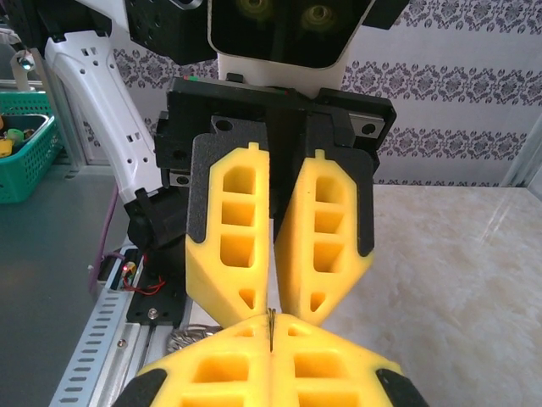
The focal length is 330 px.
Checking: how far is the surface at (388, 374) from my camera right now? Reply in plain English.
It's 62 mm away.

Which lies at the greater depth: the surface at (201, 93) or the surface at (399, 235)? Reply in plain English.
The surface at (399, 235) is farther.

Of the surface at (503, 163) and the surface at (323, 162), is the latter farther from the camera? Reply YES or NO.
NO

